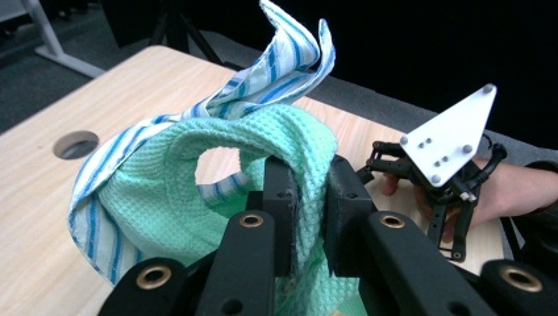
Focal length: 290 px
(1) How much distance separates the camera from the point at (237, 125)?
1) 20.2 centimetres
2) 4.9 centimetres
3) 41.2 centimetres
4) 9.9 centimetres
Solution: 4)
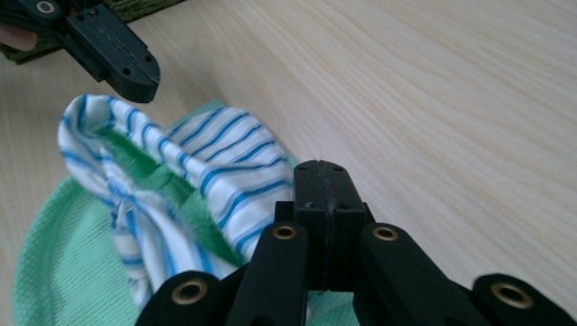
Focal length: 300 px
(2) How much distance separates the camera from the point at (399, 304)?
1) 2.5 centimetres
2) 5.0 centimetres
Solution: 2)
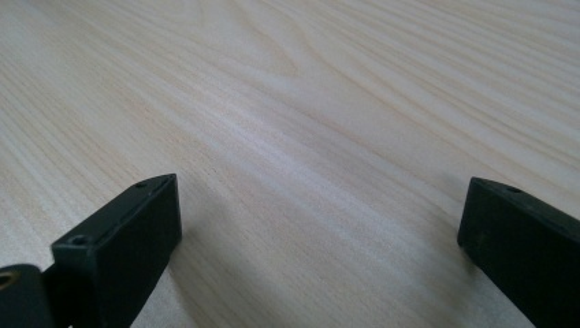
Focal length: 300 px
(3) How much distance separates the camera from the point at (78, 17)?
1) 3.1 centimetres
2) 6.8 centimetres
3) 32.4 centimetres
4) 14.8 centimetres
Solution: 4)
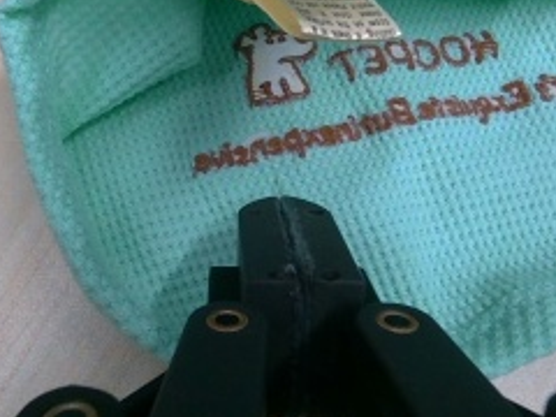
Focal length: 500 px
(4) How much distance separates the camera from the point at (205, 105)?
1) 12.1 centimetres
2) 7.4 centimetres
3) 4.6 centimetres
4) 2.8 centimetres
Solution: 1)
